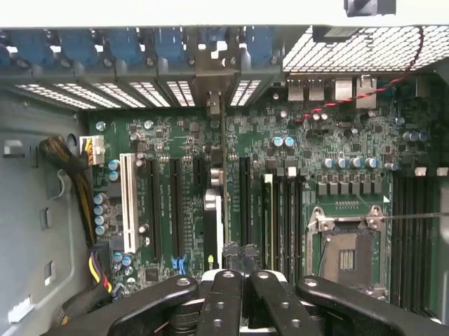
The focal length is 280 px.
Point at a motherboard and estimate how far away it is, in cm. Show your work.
Position in the image: (303, 178)
Edges: (94, 199), (394, 192)
Size in pixels = √((394 - 94)² + (199 - 192)²) = 300 px
True size ≈ 27.5 cm
Distance from the camera = focal length × true size / size in pixels = 280 × 27.5 / 300 = 25.7 cm
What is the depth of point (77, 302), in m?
0.189
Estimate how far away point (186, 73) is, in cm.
13.8
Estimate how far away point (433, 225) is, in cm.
26.2
